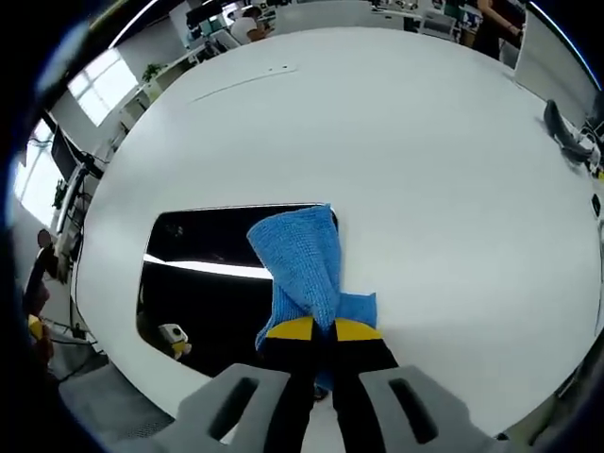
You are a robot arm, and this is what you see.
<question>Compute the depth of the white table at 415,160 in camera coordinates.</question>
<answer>17.0 centimeters</answer>
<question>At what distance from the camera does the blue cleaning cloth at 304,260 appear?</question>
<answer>11.1 centimeters</answer>
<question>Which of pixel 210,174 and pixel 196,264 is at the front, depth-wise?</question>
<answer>pixel 196,264</answer>
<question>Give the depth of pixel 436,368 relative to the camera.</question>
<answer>10.3 centimeters</answer>
